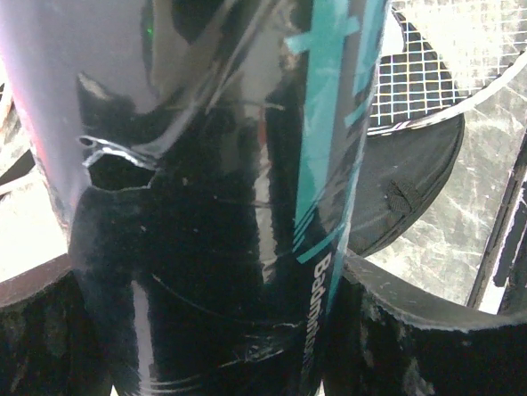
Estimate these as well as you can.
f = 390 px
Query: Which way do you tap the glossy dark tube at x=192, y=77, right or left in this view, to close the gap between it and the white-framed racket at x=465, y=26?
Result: Right.
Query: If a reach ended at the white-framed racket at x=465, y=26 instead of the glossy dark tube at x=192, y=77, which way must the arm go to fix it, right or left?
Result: Left.
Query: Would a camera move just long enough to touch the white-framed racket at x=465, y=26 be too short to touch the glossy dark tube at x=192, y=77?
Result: No.
